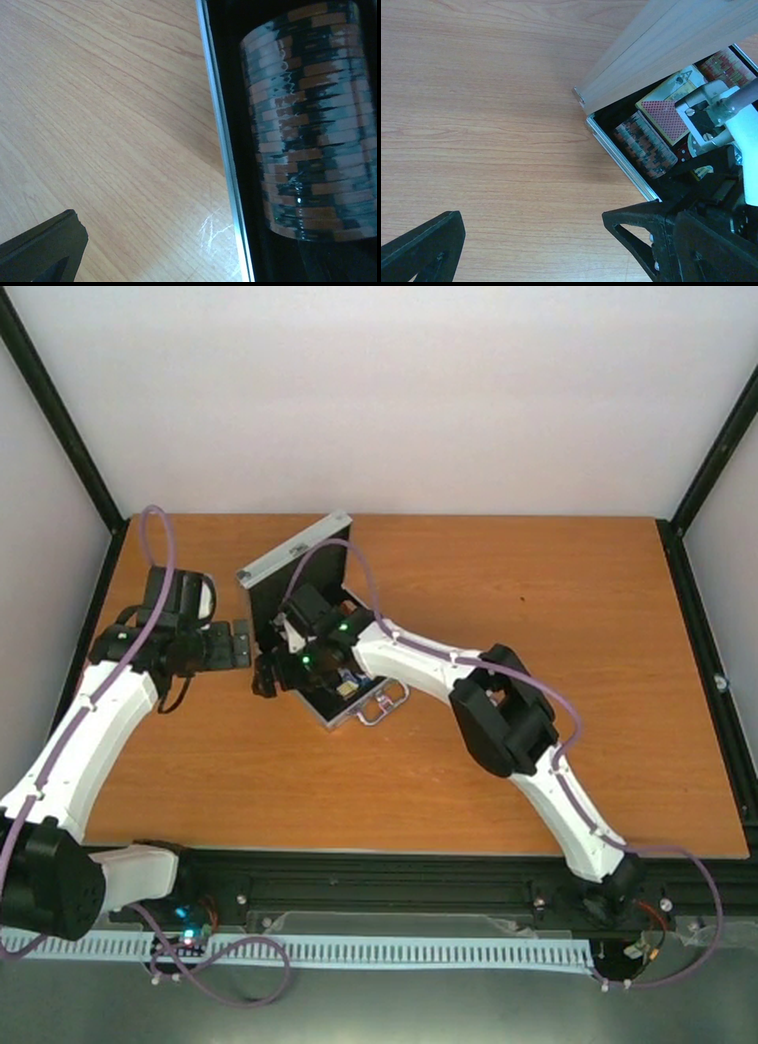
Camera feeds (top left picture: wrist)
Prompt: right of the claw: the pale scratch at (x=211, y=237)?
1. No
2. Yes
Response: 2

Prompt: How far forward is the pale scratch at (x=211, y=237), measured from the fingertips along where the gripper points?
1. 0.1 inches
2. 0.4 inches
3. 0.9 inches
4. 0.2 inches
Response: 3

